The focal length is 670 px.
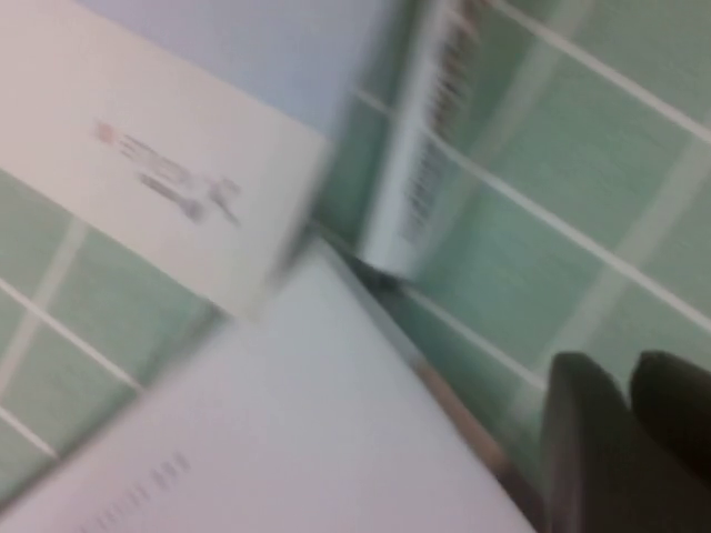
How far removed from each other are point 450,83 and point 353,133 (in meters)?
0.032

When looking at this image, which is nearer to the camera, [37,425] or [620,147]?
[620,147]

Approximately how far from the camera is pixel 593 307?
196mm

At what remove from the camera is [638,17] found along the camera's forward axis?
18.4 cm

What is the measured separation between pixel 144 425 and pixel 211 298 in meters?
0.048

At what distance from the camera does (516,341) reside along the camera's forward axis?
202 millimetres

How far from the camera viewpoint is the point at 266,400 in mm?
212

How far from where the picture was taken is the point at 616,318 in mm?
195

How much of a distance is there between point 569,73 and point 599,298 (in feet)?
0.211

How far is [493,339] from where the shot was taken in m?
0.203

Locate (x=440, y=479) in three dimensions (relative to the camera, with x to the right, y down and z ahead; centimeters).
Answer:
(2.8, 6.2, 20.2)

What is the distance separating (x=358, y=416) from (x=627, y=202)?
0.100 metres

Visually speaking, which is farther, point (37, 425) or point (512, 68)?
point (37, 425)

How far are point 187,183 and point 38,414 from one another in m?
0.102

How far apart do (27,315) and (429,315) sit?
0.143 m

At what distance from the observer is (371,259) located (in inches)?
7.84

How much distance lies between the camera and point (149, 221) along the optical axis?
0.222m

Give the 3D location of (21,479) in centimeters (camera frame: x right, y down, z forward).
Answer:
(-11.9, 7.5, 24.8)

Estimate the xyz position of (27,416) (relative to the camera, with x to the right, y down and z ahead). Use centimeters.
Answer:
(-11.5, 5.2, 24.3)

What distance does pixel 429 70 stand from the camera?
0.189m
